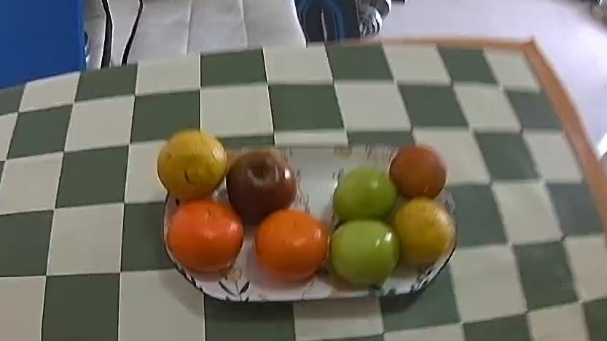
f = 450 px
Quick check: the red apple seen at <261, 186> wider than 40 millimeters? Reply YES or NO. YES
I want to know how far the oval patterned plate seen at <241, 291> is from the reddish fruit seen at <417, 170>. 189 millimeters
